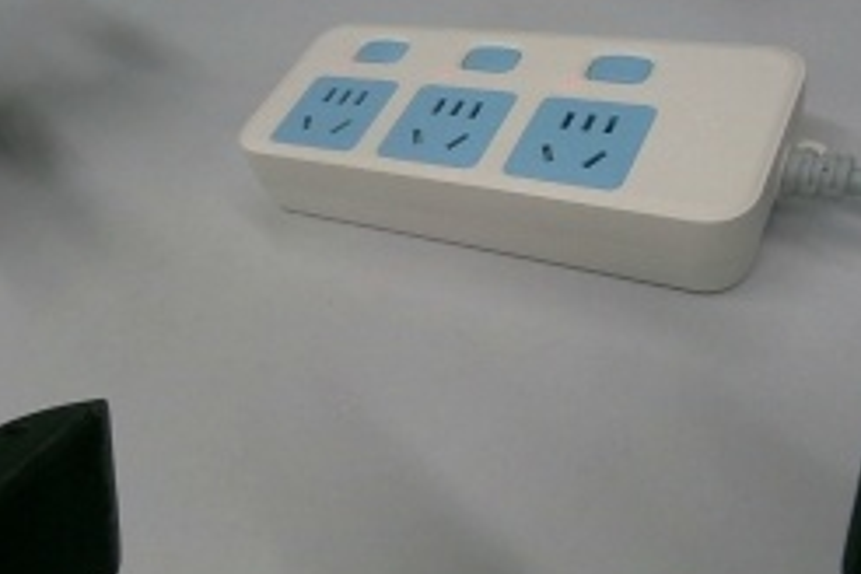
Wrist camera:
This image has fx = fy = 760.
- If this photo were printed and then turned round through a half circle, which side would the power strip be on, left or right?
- Left
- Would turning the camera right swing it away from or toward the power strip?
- Toward
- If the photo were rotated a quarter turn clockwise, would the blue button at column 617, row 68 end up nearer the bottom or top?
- Bottom
